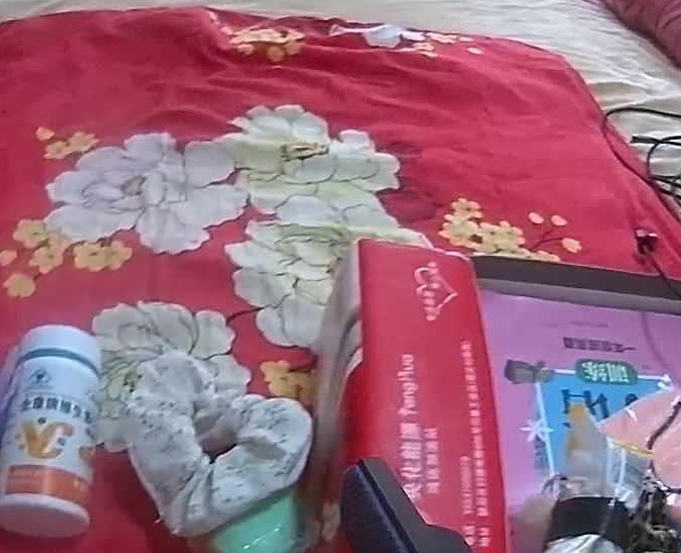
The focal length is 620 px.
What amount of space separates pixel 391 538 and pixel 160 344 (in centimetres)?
29.1

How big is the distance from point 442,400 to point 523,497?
0.108 metres

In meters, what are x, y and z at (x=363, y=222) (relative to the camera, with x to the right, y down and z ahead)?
(0.018, -0.040, 0.478)

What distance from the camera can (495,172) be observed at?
0.552 meters

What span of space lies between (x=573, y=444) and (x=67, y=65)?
0.603 metres

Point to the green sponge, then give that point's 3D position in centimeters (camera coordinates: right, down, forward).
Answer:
[256,545], at (-3.1, 11.5, 25.0)

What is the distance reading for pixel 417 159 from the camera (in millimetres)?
542

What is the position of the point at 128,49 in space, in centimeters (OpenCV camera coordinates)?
(-22.3, -25.6, 63.3)

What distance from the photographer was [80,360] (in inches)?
12.15

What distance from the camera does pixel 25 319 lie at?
0.360m

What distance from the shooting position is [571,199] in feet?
1.773

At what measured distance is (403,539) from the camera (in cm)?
9.7

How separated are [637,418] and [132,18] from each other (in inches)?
25.61

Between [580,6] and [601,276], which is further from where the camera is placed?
[580,6]

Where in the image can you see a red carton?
(413, 378)

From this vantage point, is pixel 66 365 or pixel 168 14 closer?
pixel 66 365

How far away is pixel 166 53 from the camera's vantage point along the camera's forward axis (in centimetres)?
63.4

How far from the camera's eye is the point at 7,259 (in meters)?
0.398

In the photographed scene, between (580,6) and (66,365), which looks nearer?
(66,365)

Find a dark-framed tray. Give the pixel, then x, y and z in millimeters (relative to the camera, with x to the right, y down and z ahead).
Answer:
(595,274), at (189, -3, 430)
